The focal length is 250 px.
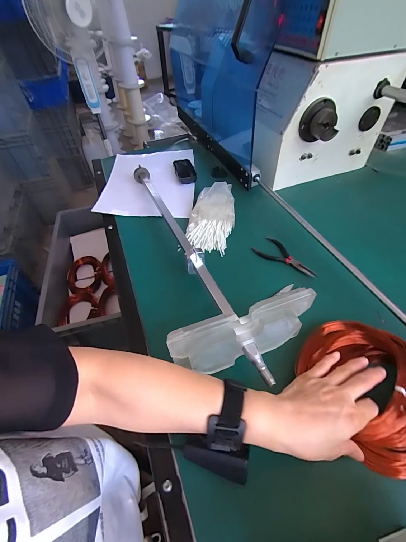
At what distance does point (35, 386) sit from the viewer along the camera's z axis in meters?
0.201

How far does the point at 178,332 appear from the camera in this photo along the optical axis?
0.946 ft

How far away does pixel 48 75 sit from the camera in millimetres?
1599

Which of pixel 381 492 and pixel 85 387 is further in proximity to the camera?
pixel 381 492

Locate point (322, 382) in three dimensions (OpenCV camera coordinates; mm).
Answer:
(139, 129, 290)

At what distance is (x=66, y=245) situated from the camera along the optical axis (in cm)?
111.1

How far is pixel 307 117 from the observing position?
22.04 inches

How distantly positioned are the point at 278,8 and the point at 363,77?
0.256 meters

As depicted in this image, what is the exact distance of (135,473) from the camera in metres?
0.341

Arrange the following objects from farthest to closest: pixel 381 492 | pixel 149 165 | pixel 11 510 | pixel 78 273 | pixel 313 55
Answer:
1. pixel 78 273
2. pixel 149 165
3. pixel 313 55
4. pixel 381 492
5. pixel 11 510

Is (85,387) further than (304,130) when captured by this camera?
No

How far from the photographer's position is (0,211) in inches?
52.60

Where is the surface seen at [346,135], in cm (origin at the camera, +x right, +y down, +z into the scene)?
(37.1, -35.0, 64.8)

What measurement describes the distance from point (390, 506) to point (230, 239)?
0.450m

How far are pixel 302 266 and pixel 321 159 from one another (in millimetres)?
365

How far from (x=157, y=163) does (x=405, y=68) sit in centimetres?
68.5

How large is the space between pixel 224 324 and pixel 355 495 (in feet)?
0.776

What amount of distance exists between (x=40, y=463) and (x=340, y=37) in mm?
772

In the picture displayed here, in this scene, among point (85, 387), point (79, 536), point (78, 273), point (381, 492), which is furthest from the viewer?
point (78, 273)

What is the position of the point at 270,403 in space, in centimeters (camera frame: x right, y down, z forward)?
(6.9, 13.6, 25.8)

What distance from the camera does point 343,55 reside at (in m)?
0.513

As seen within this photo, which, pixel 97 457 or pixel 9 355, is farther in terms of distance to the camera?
pixel 97 457

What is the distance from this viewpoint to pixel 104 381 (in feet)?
0.785
